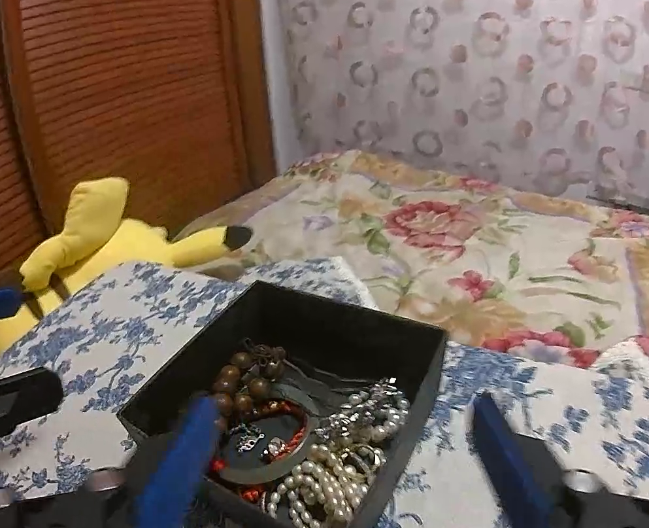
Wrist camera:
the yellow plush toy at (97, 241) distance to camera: 0.611 metres
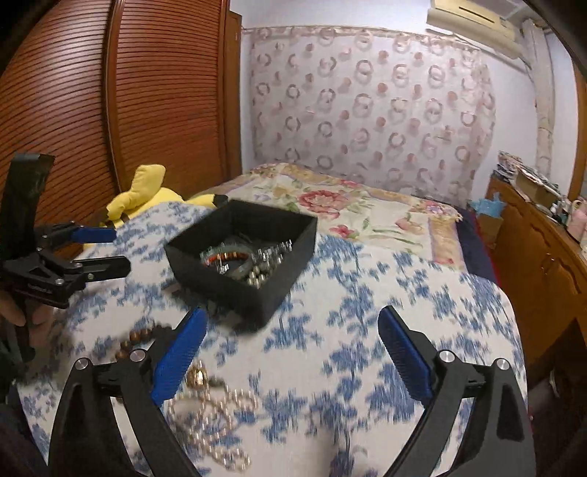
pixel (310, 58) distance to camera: 1.497 metres
